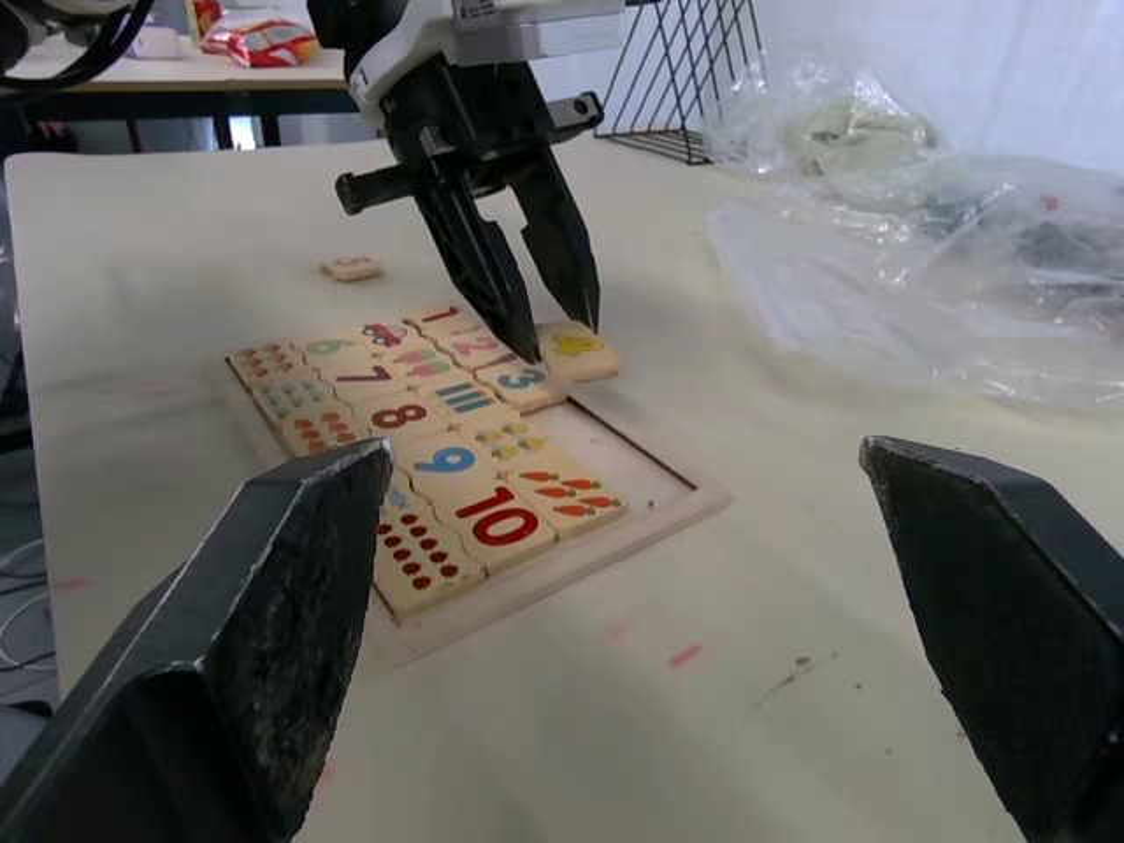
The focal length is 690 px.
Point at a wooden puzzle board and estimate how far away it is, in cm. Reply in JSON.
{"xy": [664, 492], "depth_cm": 24.4}
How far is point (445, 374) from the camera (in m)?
0.30
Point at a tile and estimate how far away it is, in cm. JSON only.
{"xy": [575, 355], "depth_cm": 25.2}
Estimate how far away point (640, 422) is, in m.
0.28
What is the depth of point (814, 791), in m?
0.15
